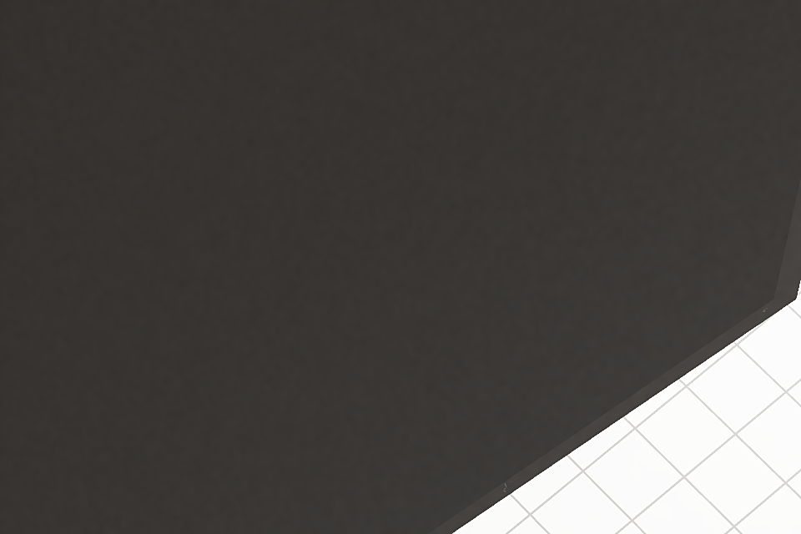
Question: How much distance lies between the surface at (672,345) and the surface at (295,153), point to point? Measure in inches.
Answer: 8.1 inches

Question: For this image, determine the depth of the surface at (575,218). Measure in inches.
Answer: I'd say 21.9 inches.

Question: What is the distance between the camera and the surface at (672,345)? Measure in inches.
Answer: Roughly 25.6 inches.

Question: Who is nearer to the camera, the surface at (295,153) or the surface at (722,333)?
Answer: Closer: the surface at (295,153)

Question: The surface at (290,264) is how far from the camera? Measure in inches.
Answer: Somewhere near 19.4 inches.

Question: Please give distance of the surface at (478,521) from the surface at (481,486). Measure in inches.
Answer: 6.0 inches

